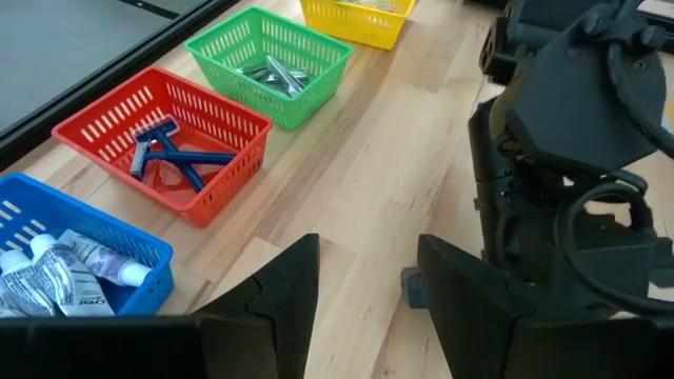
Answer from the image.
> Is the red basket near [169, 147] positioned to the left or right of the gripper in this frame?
Left
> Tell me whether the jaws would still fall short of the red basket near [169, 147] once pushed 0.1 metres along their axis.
Yes
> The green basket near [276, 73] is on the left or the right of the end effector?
Left
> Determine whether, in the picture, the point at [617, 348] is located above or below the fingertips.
Below
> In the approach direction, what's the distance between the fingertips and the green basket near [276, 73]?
33.0 centimetres
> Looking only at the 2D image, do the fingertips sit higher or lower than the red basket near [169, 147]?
Lower
